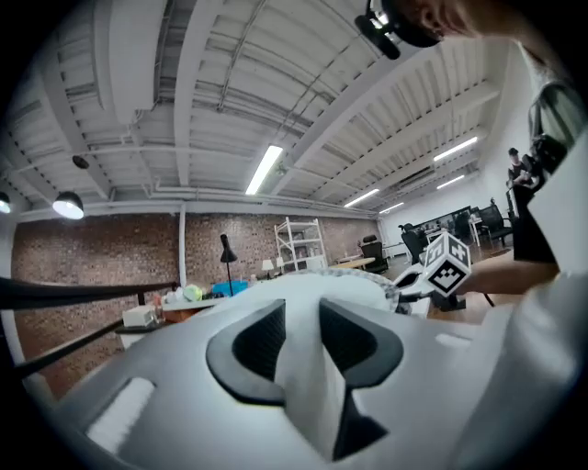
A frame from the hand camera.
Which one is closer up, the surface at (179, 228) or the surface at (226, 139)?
The surface at (226, 139)
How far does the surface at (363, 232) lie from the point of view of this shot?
564 centimeters
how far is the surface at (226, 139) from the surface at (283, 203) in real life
219 centimeters
